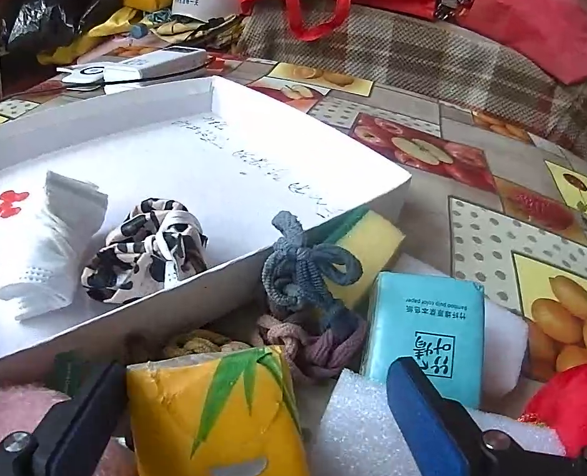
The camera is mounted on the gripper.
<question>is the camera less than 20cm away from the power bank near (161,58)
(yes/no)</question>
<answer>No.</answer>
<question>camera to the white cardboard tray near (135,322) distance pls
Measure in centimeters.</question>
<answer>13.9</answer>
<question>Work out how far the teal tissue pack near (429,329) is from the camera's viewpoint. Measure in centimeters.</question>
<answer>14.2</answer>
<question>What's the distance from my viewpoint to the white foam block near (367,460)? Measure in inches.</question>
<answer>3.9</answer>
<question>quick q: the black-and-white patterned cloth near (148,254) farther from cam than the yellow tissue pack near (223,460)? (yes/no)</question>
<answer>Yes.</answer>
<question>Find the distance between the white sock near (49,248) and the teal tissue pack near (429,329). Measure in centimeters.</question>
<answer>17.5</answer>
